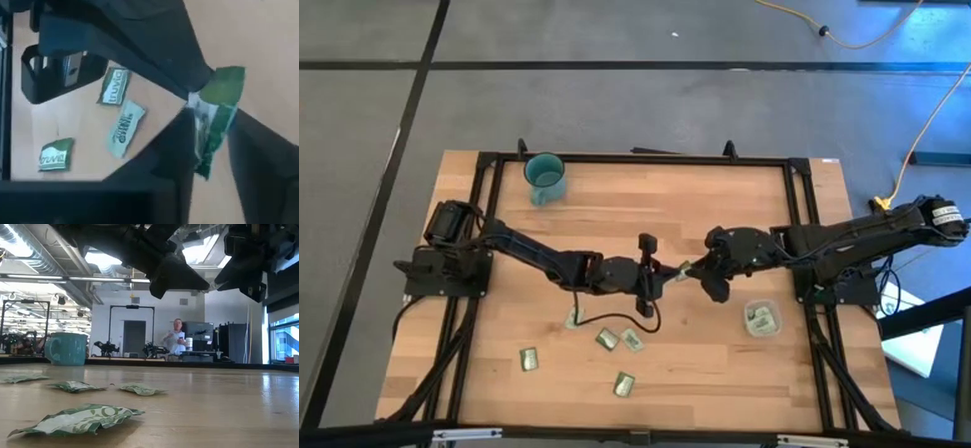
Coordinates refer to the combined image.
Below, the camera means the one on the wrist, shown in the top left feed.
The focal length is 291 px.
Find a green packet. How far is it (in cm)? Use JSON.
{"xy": [219, 106], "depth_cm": 9.5}
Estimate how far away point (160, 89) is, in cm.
32.7
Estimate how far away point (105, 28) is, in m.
0.130
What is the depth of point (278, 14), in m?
0.297
